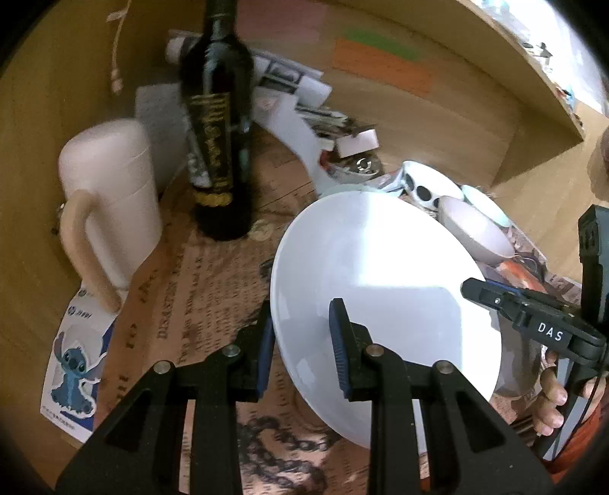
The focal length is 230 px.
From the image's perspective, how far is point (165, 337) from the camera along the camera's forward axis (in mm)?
163

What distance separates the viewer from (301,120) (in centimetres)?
26.7

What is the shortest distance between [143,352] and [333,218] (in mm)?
188

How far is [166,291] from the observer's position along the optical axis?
0.196m

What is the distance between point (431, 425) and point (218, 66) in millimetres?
253

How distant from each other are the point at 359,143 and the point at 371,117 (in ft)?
0.307

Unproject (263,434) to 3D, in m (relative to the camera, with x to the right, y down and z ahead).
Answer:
(-0.027, 0.124, 0.115)

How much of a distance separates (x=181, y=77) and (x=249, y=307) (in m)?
0.211

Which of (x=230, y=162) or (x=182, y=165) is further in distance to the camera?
(x=182, y=165)

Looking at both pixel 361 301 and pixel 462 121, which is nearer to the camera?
pixel 361 301

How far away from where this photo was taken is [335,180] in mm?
368

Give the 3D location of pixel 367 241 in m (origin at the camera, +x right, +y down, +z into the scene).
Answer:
(0.049, -0.003, 0.180)

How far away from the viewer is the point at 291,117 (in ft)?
0.845

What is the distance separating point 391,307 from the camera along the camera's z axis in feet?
0.515

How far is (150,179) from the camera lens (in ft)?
0.505

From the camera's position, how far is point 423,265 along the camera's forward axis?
185 millimetres

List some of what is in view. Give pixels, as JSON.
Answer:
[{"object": "wooden desk", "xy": [34, 198]}]
